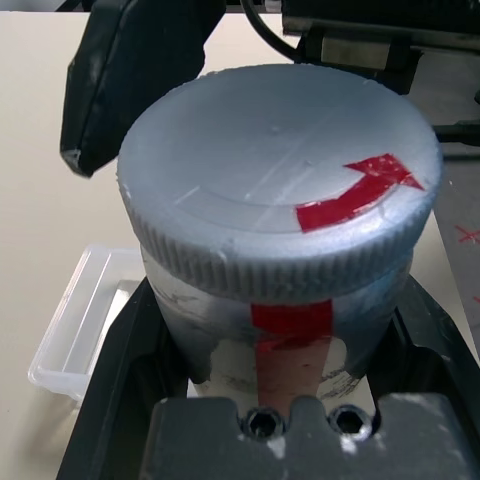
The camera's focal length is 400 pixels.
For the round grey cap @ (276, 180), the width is 52 millimeters.
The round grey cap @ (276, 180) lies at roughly 64 millimeters from the camera.
